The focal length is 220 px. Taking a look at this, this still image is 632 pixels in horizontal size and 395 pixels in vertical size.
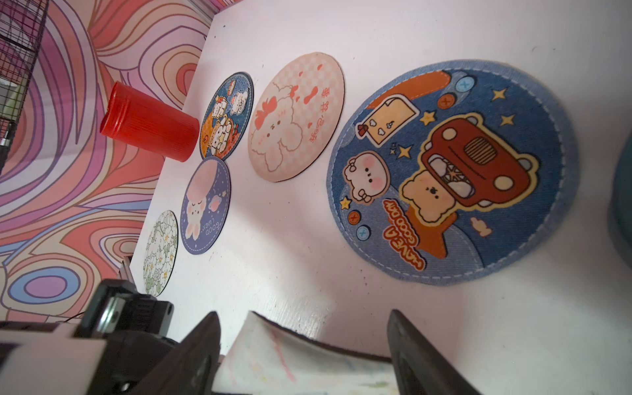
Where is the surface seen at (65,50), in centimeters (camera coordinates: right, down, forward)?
(-53.2, -30.4, 48.9)

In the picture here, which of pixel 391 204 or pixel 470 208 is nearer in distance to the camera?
pixel 470 208

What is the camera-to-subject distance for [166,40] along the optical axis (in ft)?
1.99

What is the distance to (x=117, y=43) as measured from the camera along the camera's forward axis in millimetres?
544

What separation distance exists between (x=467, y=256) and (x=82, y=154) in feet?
2.59

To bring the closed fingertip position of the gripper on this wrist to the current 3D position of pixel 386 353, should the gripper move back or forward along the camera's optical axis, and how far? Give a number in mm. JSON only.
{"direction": "forward", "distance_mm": 86}

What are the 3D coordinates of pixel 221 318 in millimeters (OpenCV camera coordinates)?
(-120, 162, 317)

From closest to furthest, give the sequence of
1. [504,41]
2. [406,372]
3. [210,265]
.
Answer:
[406,372], [504,41], [210,265]

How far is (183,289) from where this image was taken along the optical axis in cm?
39.9

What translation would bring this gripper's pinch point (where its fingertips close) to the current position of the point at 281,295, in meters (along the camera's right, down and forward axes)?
(-0.030, 0.058, 0.166)

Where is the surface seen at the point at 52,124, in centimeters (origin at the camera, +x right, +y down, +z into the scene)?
(-57.9, -15.3, 50.4)

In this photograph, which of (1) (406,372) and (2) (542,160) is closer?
(1) (406,372)

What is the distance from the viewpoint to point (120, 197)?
62.2 centimetres

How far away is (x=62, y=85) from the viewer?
1.639 ft

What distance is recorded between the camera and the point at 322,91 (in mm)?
296

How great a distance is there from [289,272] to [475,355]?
175mm

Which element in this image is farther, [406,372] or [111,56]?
[111,56]

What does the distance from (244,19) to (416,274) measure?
591 mm

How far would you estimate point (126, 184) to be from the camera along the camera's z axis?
0.62m

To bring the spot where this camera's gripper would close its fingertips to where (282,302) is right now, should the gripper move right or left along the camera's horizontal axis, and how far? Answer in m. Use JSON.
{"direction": "left", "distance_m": 0.027}

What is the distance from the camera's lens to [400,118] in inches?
8.61

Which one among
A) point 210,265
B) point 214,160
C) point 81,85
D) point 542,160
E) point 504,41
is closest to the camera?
point 542,160

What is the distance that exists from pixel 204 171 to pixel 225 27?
0.38 metres

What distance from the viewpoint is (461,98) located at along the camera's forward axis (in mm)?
188

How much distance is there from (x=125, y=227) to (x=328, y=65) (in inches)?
27.63

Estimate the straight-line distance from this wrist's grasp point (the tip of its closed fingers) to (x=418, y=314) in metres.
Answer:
0.12

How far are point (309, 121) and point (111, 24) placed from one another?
0.60 metres
